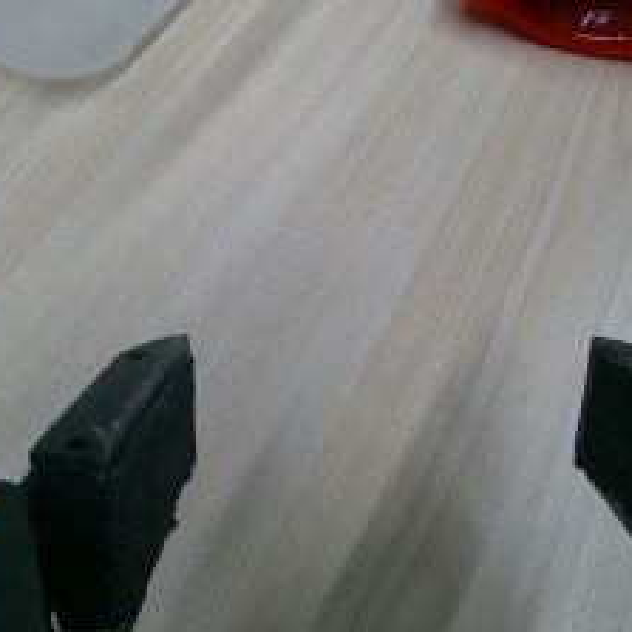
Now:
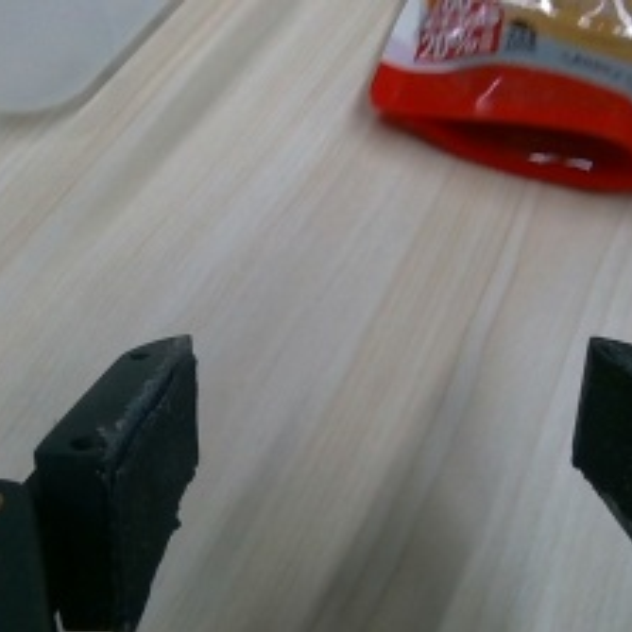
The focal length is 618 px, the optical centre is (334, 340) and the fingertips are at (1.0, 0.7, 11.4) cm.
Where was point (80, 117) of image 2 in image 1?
[121, 83]
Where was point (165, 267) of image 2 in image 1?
[204, 232]
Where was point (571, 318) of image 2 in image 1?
[606, 289]
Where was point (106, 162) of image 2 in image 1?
[146, 128]
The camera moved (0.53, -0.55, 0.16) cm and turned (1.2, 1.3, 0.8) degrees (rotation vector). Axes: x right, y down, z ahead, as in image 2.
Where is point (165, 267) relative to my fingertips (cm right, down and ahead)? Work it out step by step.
Match in image 1: (204, 232)
Lens distortion: small
Without the rotation = (204, 232) rotated by (-1.2, -1.3, -0.8) degrees = (188, 247)
Parallax in x = 188 − 165 = 23 px
Pixels from centre = 188 − 334 = -146 px
Depth = (focal length × move right − pixels from centre × move ahead) ÷ parallax = (618 × 0.53 − (-146) × 0.16) ÷ 23 = (327.54 − (-23.36)) ÷ 23 = 350.9 ÷ 23 = 15.3 cm
Right of the camera = (x − centre x) × depth ÷ focal length = (165 − 334) × 15.3 ÷ 618 = -4.2 cm
Down from the camera = (y − centre y) × depth ÷ focal length = (267 − 340) × 15.3 ÷ 618 = -1.8 cm
From the fingertips = (right, down, depth) − fingertips = (-4.2, -1.8, 15.3) − (1.0, 0.7, 11.4) = (-5.2, -2.5, 3.9) cm
Between the fingers? no
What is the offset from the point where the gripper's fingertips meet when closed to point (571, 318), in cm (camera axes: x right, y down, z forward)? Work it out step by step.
Match in image 1: (606, 289)
Lens distortion: small, but the shift is too small to rely on once the turn is undone
Depth by eye ≈ 15.3 cm
Right of the camera = (x − centre x) × depth ÷ focal length = (571 − 334) × 15.3 ÷ 618 = 5.9 cm
Down from the camera = (y − centre y) × depth ÷ focal length = (318 − 340) × 15.3 ÷ 618 = -0.5 cm
From the fingertips = (right, down, depth) − fingertips = (5.9, -0.5, 15.3) − (1.0, 0.7, 11.4) = (4.9, -1.2, 3.9) cm
Between the fingers? no
